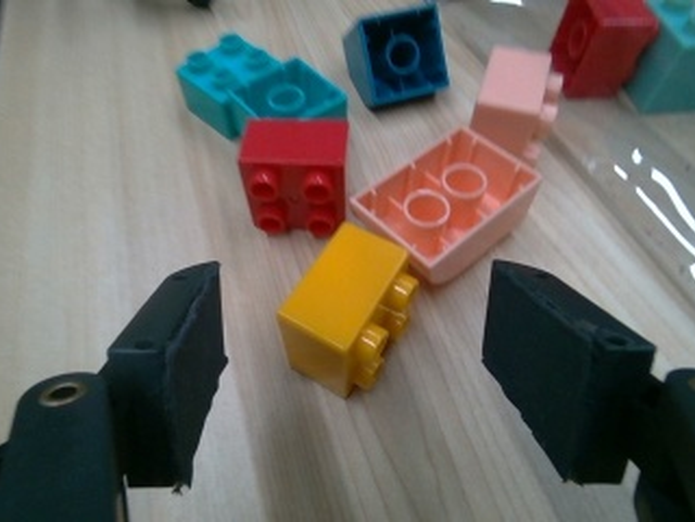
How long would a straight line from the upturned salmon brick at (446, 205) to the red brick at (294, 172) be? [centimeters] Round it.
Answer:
4 cm
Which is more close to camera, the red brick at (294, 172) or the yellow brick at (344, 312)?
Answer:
The yellow brick
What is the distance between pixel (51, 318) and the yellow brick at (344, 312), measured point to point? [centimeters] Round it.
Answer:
10 cm
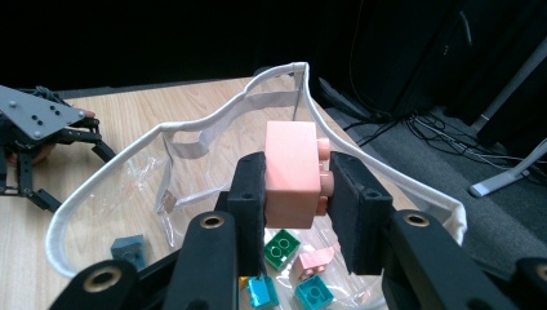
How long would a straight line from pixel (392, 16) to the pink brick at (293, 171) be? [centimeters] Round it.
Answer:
155 cm
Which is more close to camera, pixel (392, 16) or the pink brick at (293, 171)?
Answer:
The pink brick at (293, 171)
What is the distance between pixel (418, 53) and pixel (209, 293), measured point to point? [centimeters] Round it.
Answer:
162 cm
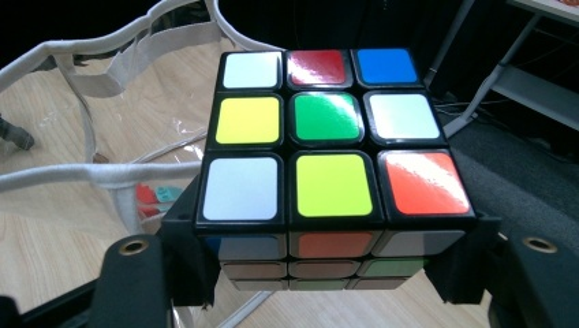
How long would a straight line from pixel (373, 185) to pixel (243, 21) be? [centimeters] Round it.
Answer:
162 cm
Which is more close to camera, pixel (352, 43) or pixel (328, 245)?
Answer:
Pixel (328, 245)
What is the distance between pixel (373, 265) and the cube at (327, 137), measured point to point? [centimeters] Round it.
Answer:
4 cm
